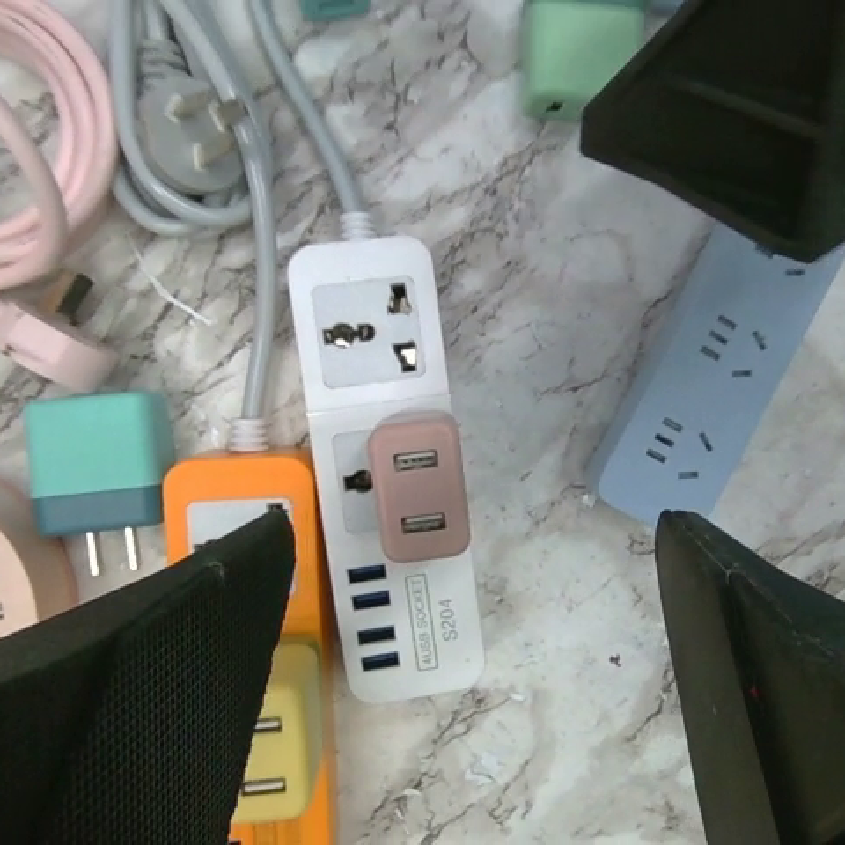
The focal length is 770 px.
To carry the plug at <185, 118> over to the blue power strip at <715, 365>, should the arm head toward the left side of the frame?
No.
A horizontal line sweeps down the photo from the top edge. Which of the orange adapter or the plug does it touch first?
The plug.
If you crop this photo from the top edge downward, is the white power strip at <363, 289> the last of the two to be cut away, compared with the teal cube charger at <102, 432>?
No.
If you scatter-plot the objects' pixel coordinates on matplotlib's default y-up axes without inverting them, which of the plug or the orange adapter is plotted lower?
The plug.
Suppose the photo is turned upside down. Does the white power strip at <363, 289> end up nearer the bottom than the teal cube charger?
Yes.
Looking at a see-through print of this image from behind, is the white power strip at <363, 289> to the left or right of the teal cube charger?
Left.
